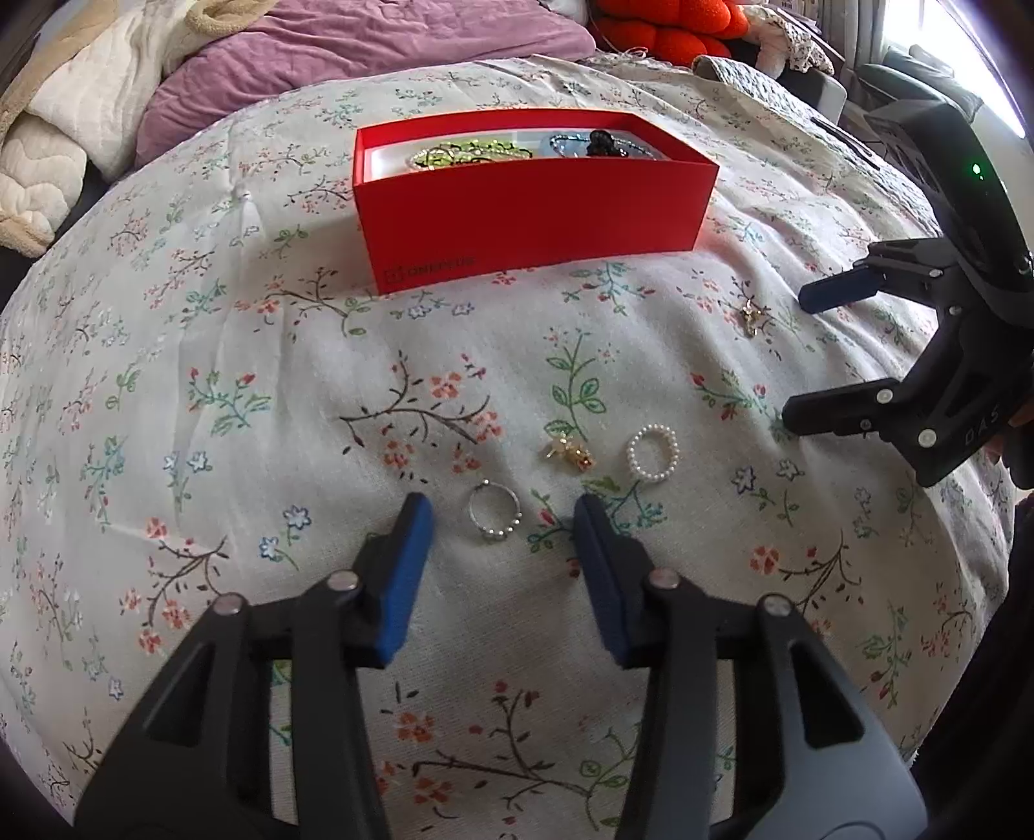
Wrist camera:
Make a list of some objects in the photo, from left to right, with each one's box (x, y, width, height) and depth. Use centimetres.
1. red box: [353, 109, 366, 184], 15.1 cm
2. gold earring: [545, 436, 50, 36], 13.0 cm
3. silver ring: [626, 424, 55, 59], 13.1 cm

